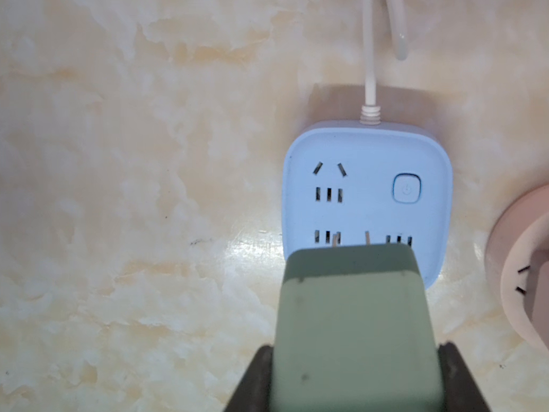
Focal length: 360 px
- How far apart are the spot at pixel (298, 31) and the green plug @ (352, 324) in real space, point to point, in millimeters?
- 169 millimeters
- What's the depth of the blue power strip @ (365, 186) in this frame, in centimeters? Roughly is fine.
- 19 centimeters
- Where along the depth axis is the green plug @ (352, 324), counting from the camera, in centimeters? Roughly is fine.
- 9 centimeters
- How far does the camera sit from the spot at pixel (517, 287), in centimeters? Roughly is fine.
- 19 centimeters
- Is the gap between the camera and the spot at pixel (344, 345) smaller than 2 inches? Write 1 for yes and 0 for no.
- 0
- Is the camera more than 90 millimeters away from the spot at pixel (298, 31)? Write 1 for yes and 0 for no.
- 1
